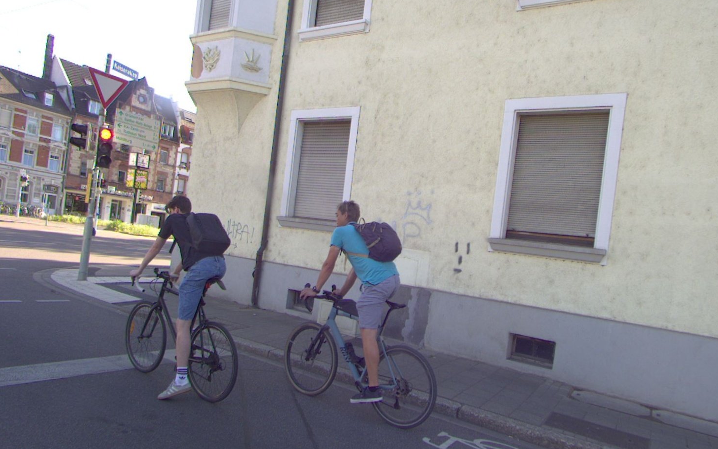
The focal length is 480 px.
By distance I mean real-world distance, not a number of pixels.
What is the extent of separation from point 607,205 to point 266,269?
5.78 metres

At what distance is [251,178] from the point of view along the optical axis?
9.50m

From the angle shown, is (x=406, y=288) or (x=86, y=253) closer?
(x=406, y=288)

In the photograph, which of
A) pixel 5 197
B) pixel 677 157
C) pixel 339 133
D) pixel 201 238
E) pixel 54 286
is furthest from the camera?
pixel 5 197

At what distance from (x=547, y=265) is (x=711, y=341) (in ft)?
6.41

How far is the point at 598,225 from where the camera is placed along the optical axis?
611 cm

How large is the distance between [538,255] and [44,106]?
61.1 metres

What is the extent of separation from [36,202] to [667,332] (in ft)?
203

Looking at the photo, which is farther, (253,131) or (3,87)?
(3,87)

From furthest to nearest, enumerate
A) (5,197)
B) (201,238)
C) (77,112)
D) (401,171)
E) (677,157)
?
(77,112), (5,197), (401,171), (677,157), (201,238)

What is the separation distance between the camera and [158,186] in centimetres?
6645

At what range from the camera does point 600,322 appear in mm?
5855

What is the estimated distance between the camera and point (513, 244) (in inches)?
255

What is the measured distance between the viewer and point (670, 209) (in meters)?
5.65

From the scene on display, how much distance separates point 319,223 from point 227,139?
10.1 feet

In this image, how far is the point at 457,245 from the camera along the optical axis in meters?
7.01

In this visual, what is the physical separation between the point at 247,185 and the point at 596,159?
624 cm

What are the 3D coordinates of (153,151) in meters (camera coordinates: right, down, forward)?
(-4.70, -1.61, 11.32)

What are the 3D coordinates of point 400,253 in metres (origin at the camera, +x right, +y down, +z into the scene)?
(0.38, 0.25, 4.31)

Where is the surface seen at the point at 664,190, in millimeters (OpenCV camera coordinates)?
(3673, -386, 5688)

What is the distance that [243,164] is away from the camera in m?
9.65

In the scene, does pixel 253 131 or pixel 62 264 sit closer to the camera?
pixel 253 131

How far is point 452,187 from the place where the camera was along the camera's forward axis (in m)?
7.19
